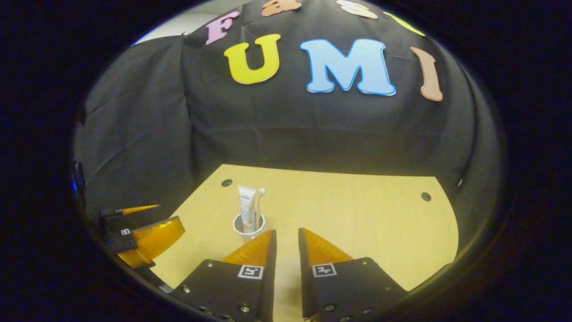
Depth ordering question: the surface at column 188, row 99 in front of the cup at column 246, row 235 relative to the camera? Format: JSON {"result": false}
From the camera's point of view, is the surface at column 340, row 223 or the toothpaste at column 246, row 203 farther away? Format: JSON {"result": "surface at column 340, row 223"}
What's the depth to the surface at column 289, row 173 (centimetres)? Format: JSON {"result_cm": 59.6}
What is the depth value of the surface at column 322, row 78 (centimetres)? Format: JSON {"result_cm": 42.3}
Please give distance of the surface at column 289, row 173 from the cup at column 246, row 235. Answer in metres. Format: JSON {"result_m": 0.356}
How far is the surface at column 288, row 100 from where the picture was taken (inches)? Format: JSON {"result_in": 20.4}
